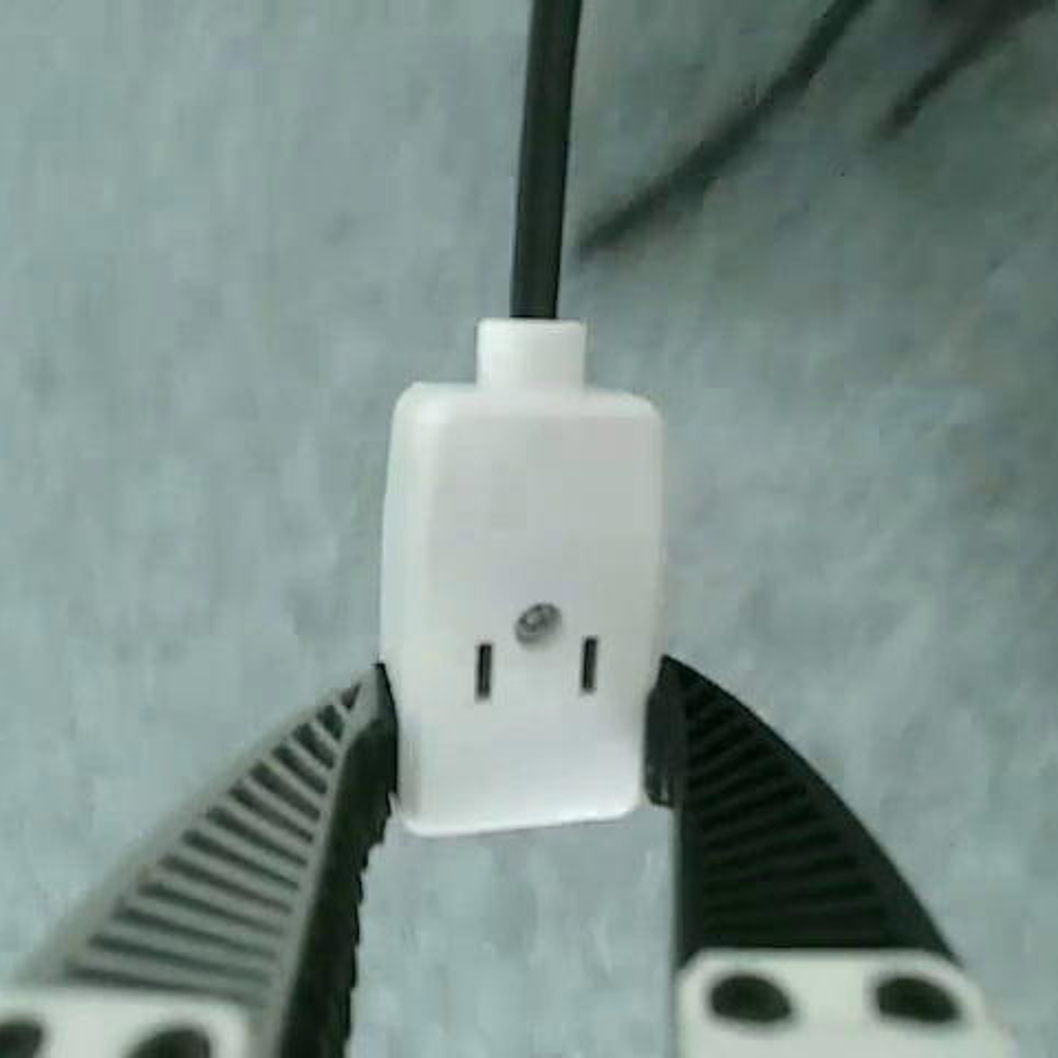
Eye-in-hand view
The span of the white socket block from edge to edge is 3.5 cm.
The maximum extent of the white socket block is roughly 6.1 cm.
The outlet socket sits 11.8 cm from the camera.
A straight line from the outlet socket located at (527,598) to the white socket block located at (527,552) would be 0.6 cm long.
